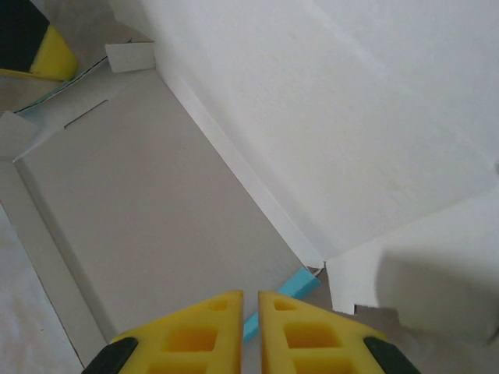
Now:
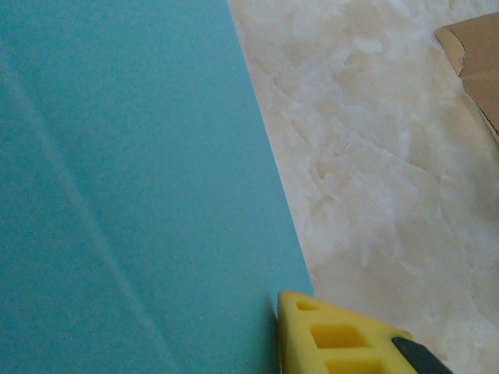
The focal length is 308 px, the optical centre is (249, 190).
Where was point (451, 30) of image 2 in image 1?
out of view
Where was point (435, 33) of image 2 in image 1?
out of view
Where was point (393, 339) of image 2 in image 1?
on the gripper
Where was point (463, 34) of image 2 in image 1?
out of view
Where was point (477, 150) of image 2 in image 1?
out of view
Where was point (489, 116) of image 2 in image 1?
out of view
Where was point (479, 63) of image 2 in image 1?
out of view
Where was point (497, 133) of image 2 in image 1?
out of view
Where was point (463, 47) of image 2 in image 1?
out of view
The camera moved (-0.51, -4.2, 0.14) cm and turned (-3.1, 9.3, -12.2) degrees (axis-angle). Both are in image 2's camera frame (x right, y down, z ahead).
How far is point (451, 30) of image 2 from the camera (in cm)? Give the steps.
In image 1: out of view, so can't triangulate
Depth by eye ≈ 26.9 cm
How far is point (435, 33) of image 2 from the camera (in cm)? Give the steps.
In image 1: out of view, so can't triangulate
Depth by eye ≈ 27.1 cm
